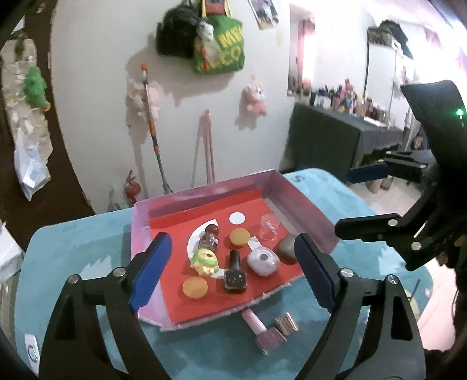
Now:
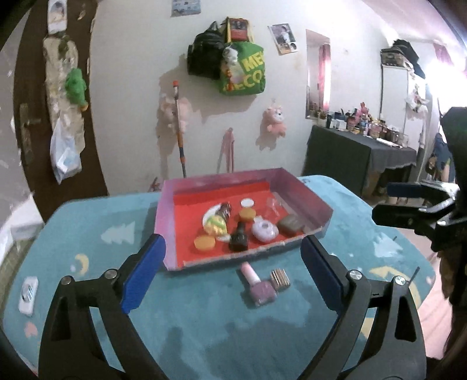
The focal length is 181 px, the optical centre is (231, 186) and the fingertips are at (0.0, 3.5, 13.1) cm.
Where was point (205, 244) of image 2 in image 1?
[196, 291]
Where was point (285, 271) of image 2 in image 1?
[292, 316]
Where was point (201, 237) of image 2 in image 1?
[190, 279]
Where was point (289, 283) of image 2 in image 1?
[298, 328]
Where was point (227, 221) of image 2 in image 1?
[217, 250]
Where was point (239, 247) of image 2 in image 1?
[237, 291]
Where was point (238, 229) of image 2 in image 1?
[233, 264]
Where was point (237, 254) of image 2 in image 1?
[237, 307]
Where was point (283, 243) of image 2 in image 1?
[288, 284]
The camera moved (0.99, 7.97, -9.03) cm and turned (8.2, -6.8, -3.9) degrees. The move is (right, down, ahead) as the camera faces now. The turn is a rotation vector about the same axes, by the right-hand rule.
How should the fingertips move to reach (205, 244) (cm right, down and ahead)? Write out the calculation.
In image 1: (196, 291)
Lens distortion: too large to triangulate
Estimated depth ~ 30.1 cm
Right of the camera ~ -4.7 cm
Down from the camera ~ 10.0 cm
Offset = (right, down, depth) - fingertips = (-4.7, 10.0, 30.1) - (0.0, 3.5, 13.1) = (-4.7, 6.5, 17.0) cm
If I closed now, would that point be between the fingertips? no
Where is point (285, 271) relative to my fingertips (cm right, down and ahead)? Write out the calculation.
In image 1: (292, 316)
Lens distortion: too large to triangulate
Estimated depth ~ 24.7 cm
Right of the camera ~ 8.2 cm
Down from the camera ~ 13.1 cm
Offset = (right, down, depth) - fingertips = (8.2, 13.1, 24.7) - (0.0, 3.5, 13.1) = (8.2, 9.6, 11.6) cm
If I closed now, would that point be between the fingertips? no
